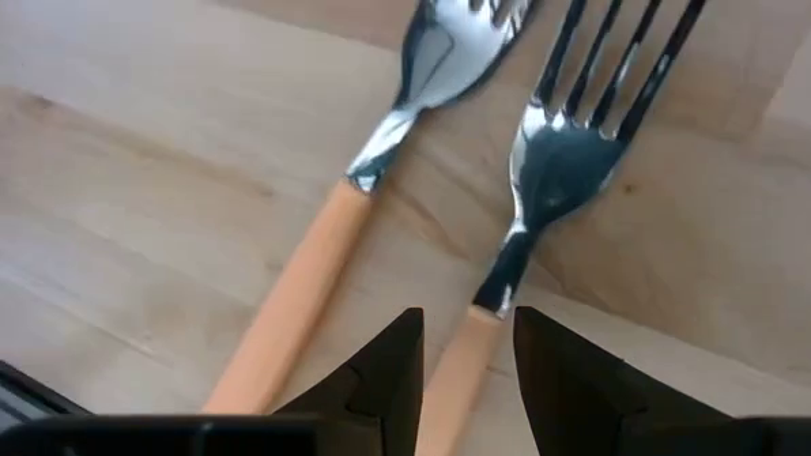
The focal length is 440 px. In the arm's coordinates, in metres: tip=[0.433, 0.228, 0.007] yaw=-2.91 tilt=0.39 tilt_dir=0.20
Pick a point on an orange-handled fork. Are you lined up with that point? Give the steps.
Orange-handled fork: at (544, 164)
Spot straight below the gripper: (483, 308)
Error right in the image ≈ 0.012 m
Error up in the image ≈ 0.038 m
Image right, in the arm's axes = (cos(yaw), sin(yaw)) = (cos(-2.91), sin(-2.91)) = (-0.973, -0.230)
Image up, in the arm's axes = (-sin(yaw), cos(yaw)) = (0.230, -0.973)
Move = error right * image right + error up * image up = 0.012 * (-0.973, -0.230) + 0.038 * (0.230, -0.973) = (-0.003, -0.040) m
Target = tip + move = (0.433, 0.228) + (-0.003, -0.040) = (0.430, 0.188) m
Distance to move = sqrt((-0.003)^2 + (-0.040)^2) = 0.040 m
Lined up (within 0.02 m)? 0.040 >= 0.02, so no
